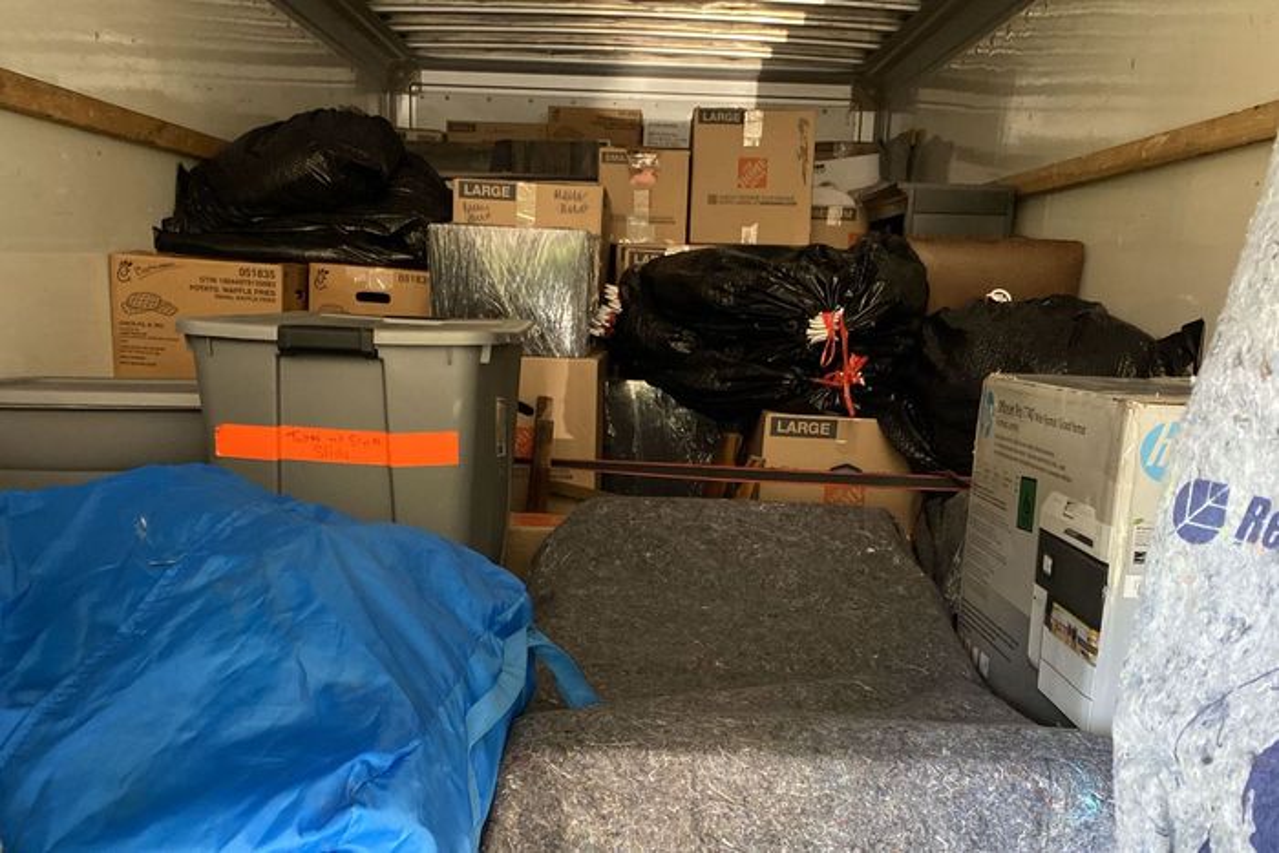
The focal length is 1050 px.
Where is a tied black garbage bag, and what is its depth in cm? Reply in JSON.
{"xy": [1014, 351], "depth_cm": 231.1}
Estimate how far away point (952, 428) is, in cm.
240.5
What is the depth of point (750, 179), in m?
3.40
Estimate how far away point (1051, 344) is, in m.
2.29
